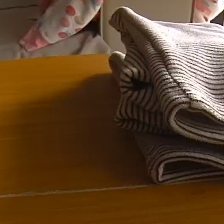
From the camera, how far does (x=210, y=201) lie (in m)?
0.185

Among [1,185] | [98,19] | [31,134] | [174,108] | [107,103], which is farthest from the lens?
[98,19]

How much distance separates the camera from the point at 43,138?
243 mm

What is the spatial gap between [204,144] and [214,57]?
2.82 inches

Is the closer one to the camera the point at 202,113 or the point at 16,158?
the point at 202,113

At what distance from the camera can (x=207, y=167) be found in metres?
0.202

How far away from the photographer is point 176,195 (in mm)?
190

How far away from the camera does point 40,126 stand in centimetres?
25.8

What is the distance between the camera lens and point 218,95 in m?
0.202

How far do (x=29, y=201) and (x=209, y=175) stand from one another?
12.1cm

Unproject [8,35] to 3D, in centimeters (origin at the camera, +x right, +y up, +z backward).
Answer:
(-28.5, 22.4, -83.1)

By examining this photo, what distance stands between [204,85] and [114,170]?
83 mm

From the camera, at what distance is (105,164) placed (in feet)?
0.707

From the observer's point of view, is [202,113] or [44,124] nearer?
[202,113]

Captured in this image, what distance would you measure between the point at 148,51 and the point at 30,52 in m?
0.600

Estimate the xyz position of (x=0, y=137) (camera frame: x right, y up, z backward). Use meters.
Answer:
(-0.090, -0.019, -0.242)

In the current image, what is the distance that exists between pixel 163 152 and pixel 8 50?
670 mm

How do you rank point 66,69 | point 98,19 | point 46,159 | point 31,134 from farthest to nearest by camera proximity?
point 98,19 → point 66,69 → point 31,134 → point 46,159

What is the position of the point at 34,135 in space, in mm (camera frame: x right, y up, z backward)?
(-62, -18, -246)

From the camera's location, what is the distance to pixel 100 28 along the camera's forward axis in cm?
76.7

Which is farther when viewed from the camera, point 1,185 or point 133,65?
point 133,65

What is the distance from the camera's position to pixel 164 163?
0.620ft

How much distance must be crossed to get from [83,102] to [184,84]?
0.460 feet
